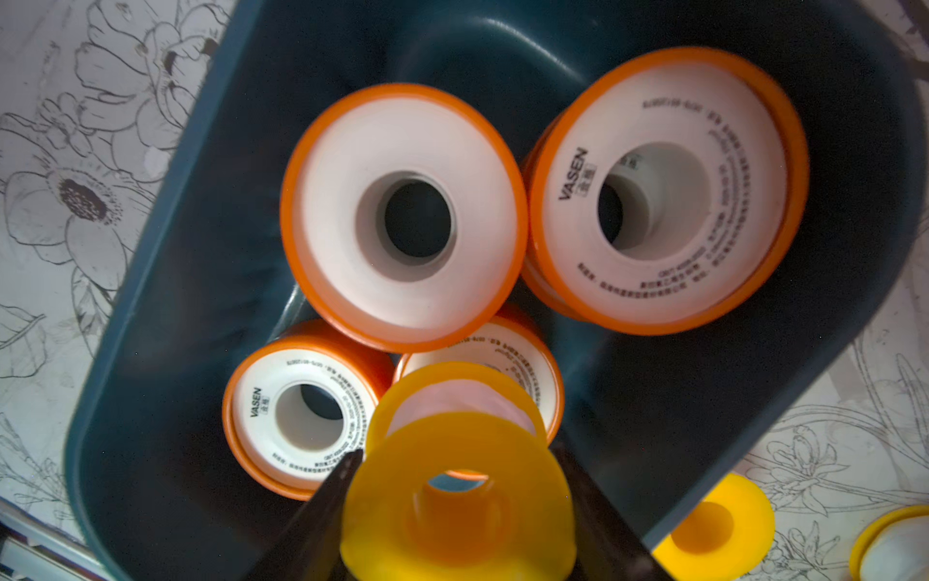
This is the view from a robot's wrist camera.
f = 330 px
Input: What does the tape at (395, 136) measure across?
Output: approximately 71 mm
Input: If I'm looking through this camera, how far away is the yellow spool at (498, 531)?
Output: approximately 77 mm
